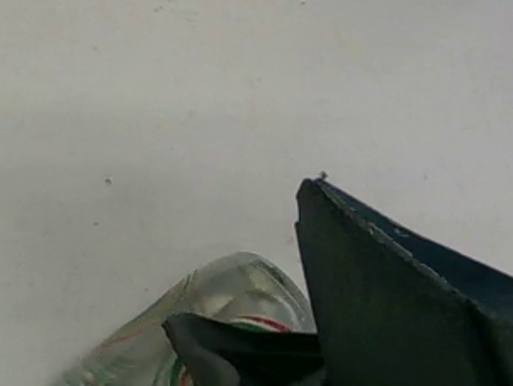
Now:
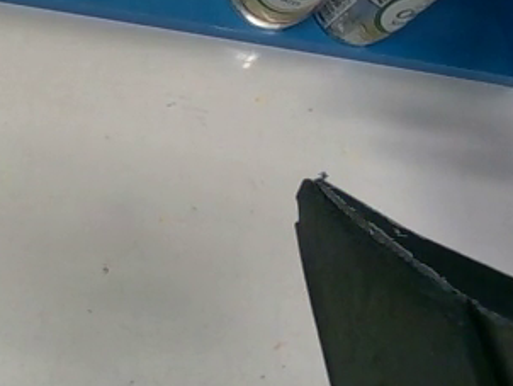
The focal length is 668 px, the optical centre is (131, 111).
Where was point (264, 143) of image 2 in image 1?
[255, 45]
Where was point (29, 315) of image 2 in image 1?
[29, 236]
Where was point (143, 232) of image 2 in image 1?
[138, 144]
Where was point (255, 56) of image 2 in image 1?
out of view
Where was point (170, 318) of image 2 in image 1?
[173, 228]
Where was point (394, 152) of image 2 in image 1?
[391, 44]
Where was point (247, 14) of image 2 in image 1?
out of view
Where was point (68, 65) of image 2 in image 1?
out of view
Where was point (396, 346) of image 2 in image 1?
on the gripper
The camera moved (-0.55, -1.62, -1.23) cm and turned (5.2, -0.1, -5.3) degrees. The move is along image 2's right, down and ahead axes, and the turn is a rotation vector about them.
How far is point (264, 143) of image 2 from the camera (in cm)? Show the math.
In image 1: (255, 45)
Lens distortion: small
Without the rotation = (255, 45) rotated by (-5.2, 0.1, 5.3) degrees = (258, 117)
Shift in y = 117 - 143 = -26 px
Pixels from centre = 117 - 111 = 6 px
Depth = (focal length * move down - pixels from centre * move ahead) / shift = (668 * (-1.62) - 6 * (-1.23)) / (-26) = (-1082.16 - (-7.38)) / (-26) = -1074.78 / (-26) = 41.3 cm
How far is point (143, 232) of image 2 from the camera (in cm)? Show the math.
In image 1: (138, 144)
Lens distortion: small
Without the rotation = (138, 144) rotated by (-5.2, 0.1, 5.3) degrees = (133, 206)
Shift in y = 206 - 232 = -26 px
Pixels from centre = 206 - 111 = 95 px
Depth = (focal length * move down - pixels from centre * move ahead) / shift = (668 * (-1.62) - 95 * (-1.23)) / (-26) = (-1082.16 - (-116.85)) / (-26) = -965.31 / (-26) = 37.1 cm
